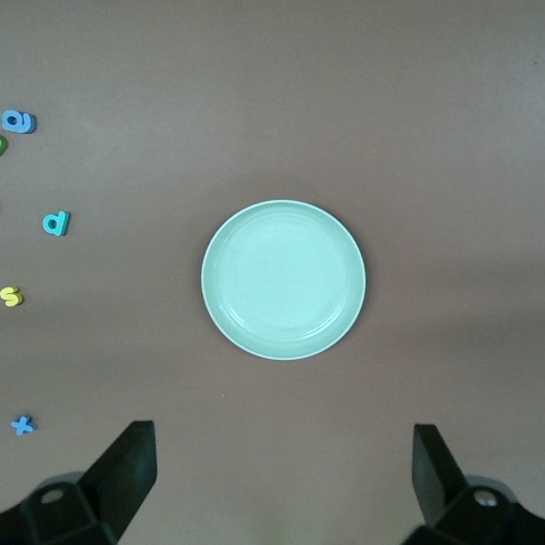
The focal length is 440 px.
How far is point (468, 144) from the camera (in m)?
0.522
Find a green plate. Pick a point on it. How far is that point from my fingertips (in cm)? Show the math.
Where the fingertips would meet: pixel (288, 434), depth ≈ 16.4 cm
Green plate: pixel (283, 271), depth ≈ 54.9 cm
Ahead = object depth - fingertip depth = 54.9 - 16.4 = 38.5 cm
Right of the fingertips ≈ -3.2 cm
Down from the fingertips ≈ -6.3 cm
Distance = √(ahead² + right² + down²) = √(38.5² + (-3.2)² + (-6.3)²) = 39.1 cm
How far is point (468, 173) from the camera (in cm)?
52.8
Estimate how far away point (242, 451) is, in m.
0.609
